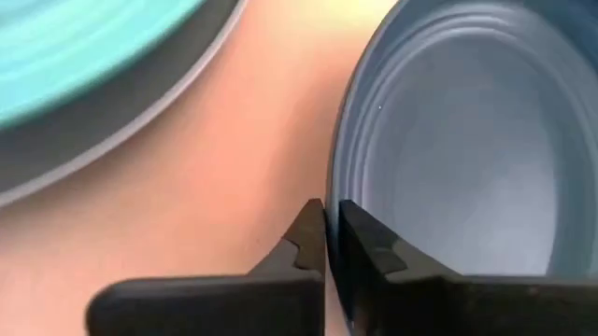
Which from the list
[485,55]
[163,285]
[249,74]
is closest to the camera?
[163,285]

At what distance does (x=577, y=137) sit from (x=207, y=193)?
0.595 ft

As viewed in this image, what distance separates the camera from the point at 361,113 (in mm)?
117

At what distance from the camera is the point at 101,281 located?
9.4cm

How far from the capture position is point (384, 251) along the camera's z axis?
0.068 m

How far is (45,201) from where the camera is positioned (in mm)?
92

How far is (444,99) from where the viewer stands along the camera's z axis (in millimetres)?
136

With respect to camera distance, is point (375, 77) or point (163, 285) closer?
point (163, 285)

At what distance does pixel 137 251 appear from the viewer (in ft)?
0.322

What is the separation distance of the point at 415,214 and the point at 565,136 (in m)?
0.095

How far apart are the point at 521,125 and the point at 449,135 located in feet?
0.144

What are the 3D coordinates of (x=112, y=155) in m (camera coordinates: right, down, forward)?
(-0.061, -0.004, 0.100)

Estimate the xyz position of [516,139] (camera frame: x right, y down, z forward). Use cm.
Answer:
(10.7, -1.4, 14.8)

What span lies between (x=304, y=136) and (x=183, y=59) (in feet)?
0.173

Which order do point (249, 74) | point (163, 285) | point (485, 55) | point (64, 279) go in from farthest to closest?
point (485, 55), point (249, 74), point (64, 279), point (163, 285)

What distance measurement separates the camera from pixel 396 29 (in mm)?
118

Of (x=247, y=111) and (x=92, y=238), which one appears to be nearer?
(x=92, y=238)

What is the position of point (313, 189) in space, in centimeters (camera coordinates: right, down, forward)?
(0.6, 0.8, 12.2)

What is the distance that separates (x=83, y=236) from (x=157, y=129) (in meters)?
0.041

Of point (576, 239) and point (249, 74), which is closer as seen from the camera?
point (249, 74)

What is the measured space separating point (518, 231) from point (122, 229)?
6.79 inches

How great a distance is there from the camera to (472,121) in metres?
0.140

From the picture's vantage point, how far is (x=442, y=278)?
0.139 feet
